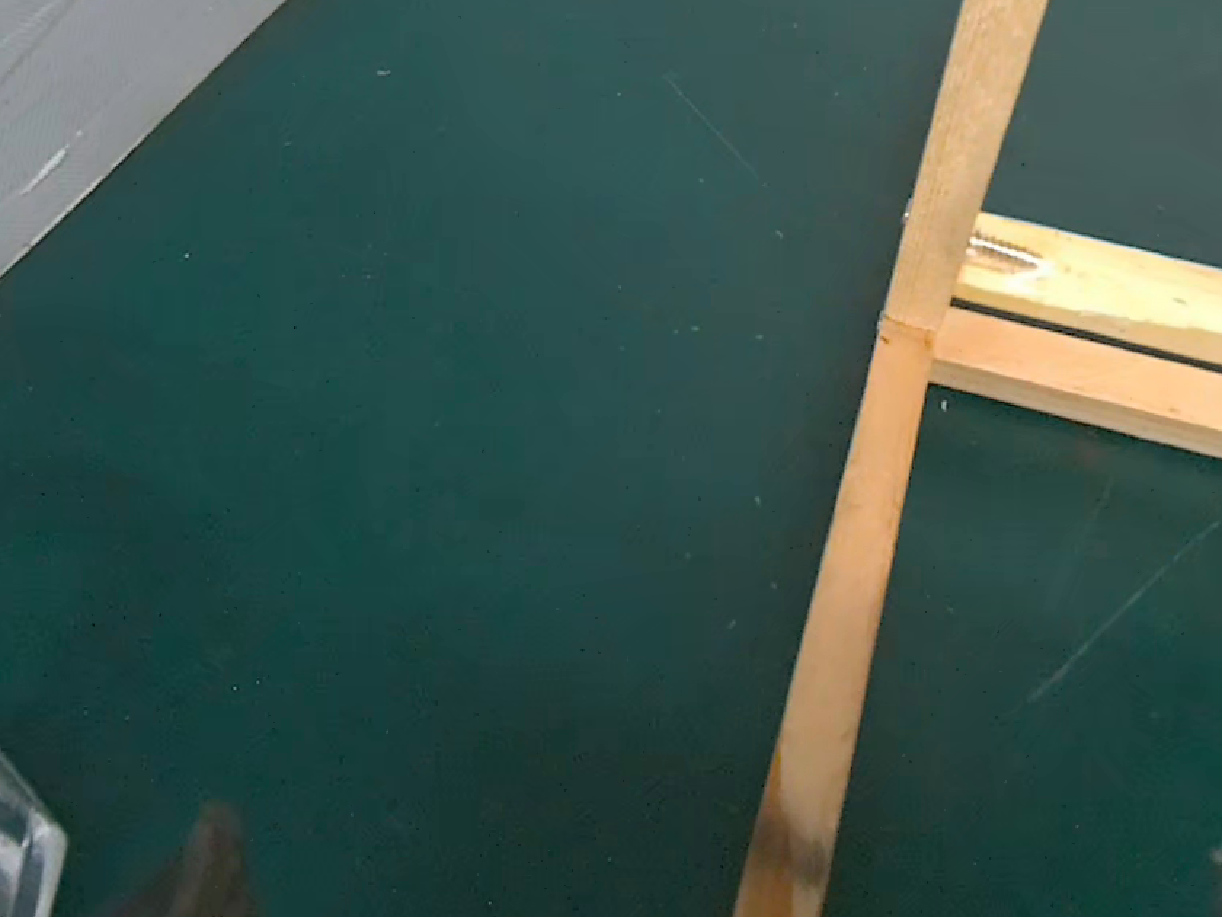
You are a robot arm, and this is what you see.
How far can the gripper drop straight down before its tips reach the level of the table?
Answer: 6.7 cm.
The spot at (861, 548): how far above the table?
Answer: 2.4 cm.
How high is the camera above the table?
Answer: 17.2 cm.
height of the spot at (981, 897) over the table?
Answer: 0.0 cm.
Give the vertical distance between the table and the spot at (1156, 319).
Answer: 3.6 cm.
